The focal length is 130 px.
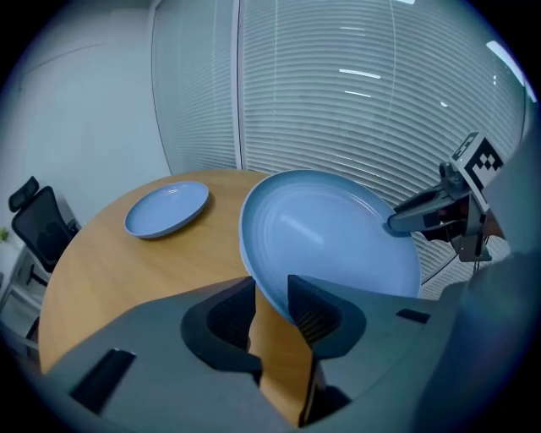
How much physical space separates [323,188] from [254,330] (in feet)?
0.746

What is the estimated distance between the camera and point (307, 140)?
1.423 ft

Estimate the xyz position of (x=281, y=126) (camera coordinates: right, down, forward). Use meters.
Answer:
(0.041, -0.356, 0.449)

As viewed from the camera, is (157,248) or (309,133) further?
(309,133)

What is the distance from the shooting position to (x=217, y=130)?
0.604m

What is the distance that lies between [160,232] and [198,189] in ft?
0.640

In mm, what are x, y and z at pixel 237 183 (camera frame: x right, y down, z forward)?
(-132, -121, 472)

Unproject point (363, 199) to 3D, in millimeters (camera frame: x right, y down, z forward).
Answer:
(147, -27, 180)

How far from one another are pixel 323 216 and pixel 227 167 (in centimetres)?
70.6

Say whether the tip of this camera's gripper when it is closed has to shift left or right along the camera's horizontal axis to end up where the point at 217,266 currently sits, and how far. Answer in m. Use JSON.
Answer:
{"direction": "left", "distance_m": 0.107}

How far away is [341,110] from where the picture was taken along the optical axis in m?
0.316

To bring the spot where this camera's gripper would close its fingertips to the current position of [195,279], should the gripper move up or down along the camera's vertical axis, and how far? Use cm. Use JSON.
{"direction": "down", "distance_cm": 5.9}

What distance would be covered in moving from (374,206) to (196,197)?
43.5cm

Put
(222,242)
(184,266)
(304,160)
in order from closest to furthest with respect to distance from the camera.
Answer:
(184,266)
(222,242)
(304,160)

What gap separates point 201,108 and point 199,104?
0.033 metres

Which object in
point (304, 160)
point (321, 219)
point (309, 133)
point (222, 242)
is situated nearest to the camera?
point (321, 219)

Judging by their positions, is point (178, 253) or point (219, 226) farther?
point (219, 226)

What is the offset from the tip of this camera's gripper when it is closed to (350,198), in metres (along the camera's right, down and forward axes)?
(0.119, -0.081, 0.076)

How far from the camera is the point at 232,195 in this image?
403 mm

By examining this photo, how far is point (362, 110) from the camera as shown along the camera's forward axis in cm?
28.1

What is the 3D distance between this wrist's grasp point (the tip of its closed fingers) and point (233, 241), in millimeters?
176

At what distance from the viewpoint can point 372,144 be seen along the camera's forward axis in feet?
1.054

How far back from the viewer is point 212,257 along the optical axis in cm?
22.9

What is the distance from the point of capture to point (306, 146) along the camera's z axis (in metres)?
0.448

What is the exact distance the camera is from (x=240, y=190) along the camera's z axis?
0.432 m

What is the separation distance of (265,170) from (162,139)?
53.38 inches
